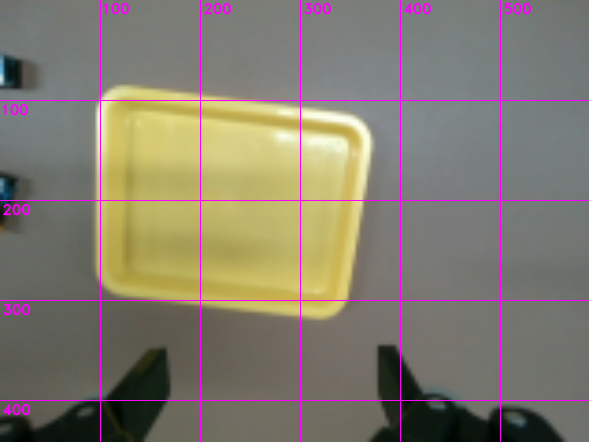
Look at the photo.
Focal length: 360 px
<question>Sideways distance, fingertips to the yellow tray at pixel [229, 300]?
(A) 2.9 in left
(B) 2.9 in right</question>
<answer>A</answer>
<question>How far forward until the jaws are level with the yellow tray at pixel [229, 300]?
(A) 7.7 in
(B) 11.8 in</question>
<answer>B</answer>
